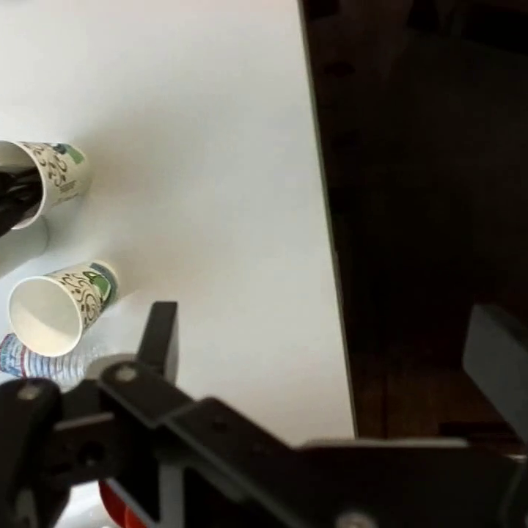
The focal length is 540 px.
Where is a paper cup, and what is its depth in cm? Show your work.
Position in the image: (59, 299)
Endpoints: (11, 325), (114, 297)
Size in pixels = √((114 − 11)² + (325 − 297)²) = 107 px
Physical size ≈ 11.2 cm
Distance = focal length × physical size ÷ size in pixels = 540 × 11.2 ÷ 107 = 56.5 cm
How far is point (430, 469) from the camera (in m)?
0.09
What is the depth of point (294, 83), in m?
0.53
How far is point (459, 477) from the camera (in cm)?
8.9
